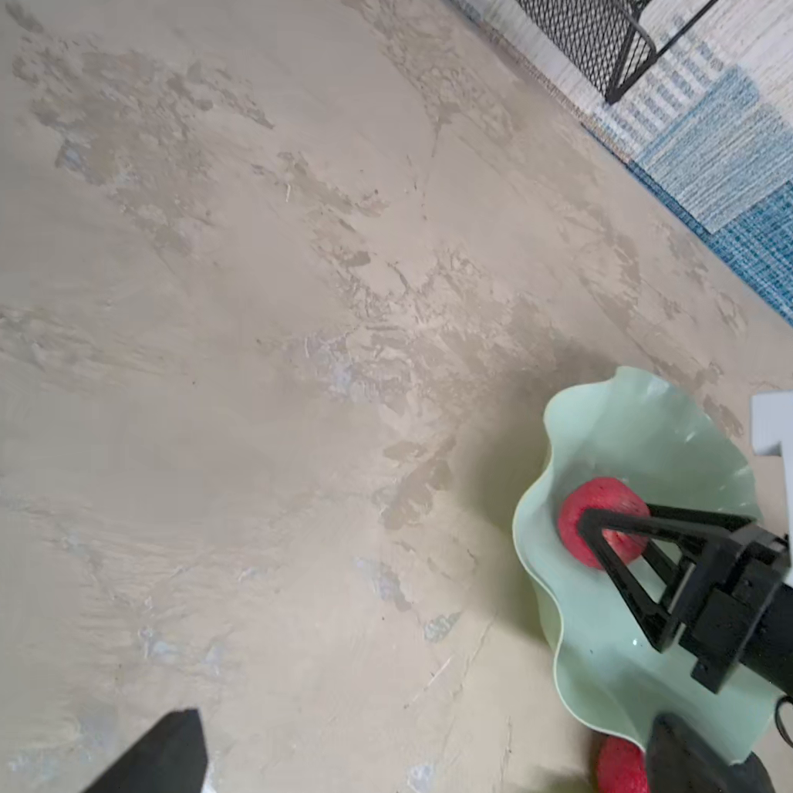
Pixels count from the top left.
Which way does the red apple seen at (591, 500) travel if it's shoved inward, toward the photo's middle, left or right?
left
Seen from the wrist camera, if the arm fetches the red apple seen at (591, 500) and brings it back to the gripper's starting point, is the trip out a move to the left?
no
